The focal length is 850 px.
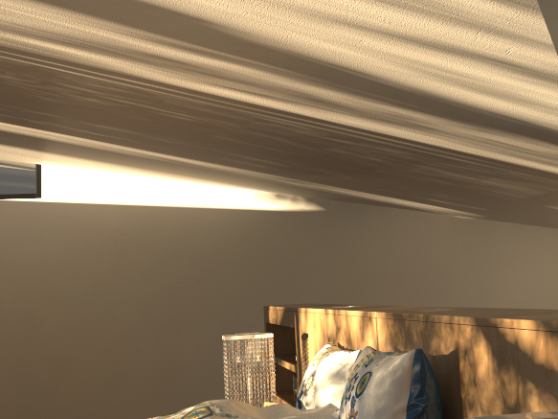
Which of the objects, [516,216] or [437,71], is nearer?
[437,71]

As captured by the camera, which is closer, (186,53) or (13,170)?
(186,53)

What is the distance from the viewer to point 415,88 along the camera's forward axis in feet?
12.8

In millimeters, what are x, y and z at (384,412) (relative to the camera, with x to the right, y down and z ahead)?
(269, 519, 2175)

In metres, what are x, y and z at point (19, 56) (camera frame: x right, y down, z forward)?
(-1.25, -0.74, 4.08)

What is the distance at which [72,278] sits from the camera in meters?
7.37

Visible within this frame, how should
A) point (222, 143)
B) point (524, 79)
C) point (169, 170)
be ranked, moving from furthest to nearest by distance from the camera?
point (169, 170)
point (222, 143)
point (524, 79)

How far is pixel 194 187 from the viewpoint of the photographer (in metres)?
7.62

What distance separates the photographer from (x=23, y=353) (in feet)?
23.8

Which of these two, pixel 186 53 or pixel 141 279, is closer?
pixel 186 53

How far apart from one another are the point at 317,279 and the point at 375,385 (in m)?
5.48

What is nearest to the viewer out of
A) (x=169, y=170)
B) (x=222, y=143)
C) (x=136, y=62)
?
(x=136, y=62)

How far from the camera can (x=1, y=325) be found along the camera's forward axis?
7.25 m

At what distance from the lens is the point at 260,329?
24.9 ft

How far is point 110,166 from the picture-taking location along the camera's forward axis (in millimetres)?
7191

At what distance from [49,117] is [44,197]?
6.89 ft

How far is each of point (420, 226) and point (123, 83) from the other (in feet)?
13.7

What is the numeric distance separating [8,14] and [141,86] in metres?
1.03

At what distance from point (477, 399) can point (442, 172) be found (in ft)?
12.8

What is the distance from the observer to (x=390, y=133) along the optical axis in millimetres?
4879

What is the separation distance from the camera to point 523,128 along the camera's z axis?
4418 millimetres

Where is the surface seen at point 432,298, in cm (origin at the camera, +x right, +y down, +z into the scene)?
(142, 83, 785)

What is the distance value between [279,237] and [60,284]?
1.95 meters
